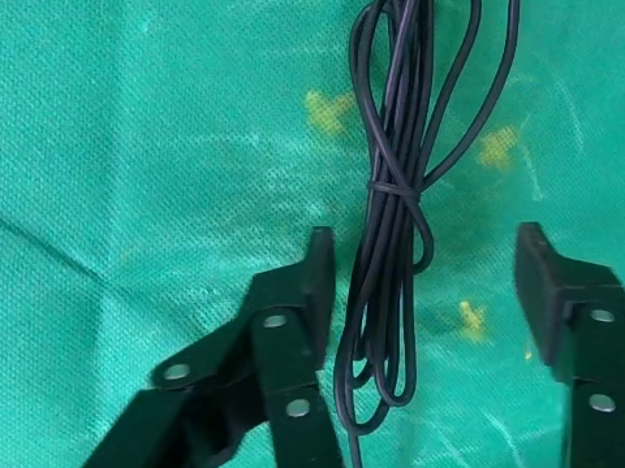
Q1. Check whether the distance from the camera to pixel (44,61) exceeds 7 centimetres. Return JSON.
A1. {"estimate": true}

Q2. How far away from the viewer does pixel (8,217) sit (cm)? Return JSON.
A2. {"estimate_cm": 17}

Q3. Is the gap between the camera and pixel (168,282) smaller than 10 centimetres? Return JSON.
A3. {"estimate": false}

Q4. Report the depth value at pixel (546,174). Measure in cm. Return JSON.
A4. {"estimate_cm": 19}

